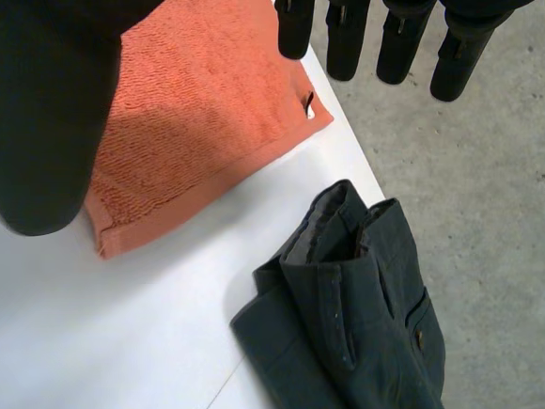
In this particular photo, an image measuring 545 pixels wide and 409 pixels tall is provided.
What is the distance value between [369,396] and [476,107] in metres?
0.431

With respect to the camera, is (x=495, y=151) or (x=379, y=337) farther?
(x=495, y=151)

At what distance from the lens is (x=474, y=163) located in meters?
0.508

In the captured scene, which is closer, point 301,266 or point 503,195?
point 301,266

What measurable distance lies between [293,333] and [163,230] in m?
0.095

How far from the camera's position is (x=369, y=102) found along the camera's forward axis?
0.548 meters

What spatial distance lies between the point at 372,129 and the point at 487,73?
0.536ft

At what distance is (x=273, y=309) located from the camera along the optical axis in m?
0.220

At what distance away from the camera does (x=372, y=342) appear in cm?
19.0

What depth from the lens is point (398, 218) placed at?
0.306 meters

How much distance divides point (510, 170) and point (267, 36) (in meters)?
0.369

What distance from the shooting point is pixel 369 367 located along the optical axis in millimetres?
192

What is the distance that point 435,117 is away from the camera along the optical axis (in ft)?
1.685

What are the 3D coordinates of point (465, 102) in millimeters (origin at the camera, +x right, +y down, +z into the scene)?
(259, -136, 490)

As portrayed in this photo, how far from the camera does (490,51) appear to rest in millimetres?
457

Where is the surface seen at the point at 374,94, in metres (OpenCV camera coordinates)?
(0.150, -0.161, 0.541)

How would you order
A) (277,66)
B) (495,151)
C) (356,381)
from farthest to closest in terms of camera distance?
(495,151) > (277,66) > (356,381)

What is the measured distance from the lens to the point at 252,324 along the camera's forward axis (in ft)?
0.701

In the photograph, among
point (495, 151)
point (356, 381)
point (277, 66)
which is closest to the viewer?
point (356, 381)

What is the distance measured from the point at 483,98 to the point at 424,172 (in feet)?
0.409

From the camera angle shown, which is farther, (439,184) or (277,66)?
(439,184)

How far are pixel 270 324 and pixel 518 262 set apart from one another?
0.474 m

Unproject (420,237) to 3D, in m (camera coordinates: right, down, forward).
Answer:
(0.235, 0.052, 0.583)
